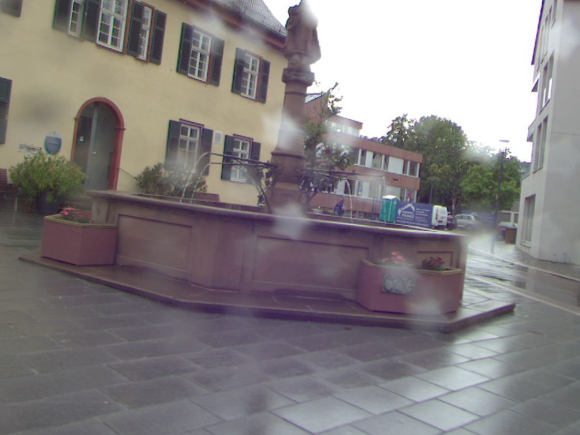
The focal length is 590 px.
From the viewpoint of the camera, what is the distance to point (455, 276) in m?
7.40

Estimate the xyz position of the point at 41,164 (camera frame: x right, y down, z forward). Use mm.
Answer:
(-6283, -1311, 15299)

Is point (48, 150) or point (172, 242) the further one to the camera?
point (48, 150)

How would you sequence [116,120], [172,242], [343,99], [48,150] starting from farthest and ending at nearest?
[343,99] > [116,120] > [48,150] > [172,242]

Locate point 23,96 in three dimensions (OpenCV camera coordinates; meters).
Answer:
(-6.66, -2.93, 15.02)

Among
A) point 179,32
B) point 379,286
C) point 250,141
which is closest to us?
point 379,286

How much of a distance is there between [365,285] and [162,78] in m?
13.4

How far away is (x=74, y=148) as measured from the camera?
645 inches

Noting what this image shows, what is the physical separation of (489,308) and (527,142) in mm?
29203

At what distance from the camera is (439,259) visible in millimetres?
7917

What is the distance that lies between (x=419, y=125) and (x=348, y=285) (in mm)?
70348

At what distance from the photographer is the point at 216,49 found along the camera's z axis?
20.3 metres

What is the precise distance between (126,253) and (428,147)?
7077 centimetres

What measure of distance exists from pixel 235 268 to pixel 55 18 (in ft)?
37.5

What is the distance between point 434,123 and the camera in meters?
76.5

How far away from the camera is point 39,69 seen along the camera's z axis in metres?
15.3

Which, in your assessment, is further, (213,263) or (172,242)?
(172,242)

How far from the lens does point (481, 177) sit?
60.1m

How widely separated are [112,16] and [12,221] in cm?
621

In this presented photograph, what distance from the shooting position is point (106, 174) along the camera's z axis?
1878 centimetres

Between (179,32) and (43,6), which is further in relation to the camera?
(179,32)

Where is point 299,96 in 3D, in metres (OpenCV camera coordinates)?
(0.17, -1.99, 9.96)

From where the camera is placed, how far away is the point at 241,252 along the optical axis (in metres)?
7.11
